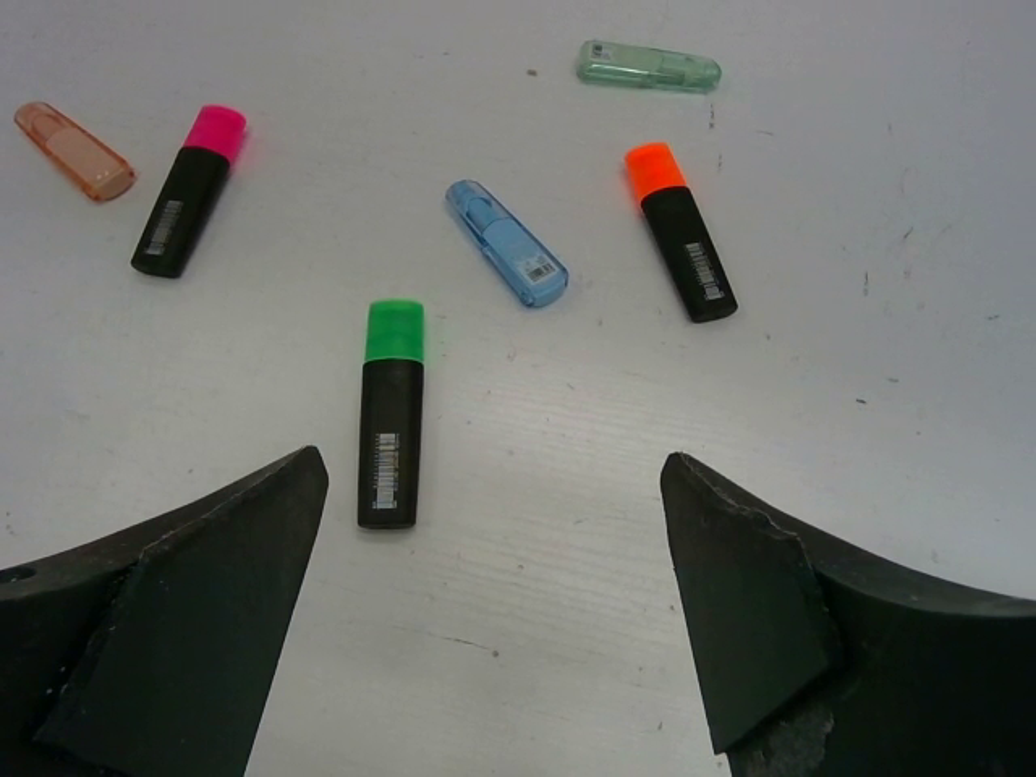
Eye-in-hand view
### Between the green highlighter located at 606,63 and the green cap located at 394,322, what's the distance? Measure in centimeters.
21.4 centimeters.

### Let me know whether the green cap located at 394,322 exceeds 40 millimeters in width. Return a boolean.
False

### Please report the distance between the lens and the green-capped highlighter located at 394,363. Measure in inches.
11.0 inches.

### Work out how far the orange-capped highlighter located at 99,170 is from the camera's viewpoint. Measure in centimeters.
33.0 centimeters.

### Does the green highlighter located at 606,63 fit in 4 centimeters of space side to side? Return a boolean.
True

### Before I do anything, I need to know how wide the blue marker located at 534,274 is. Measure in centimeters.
2.4 centimeters.

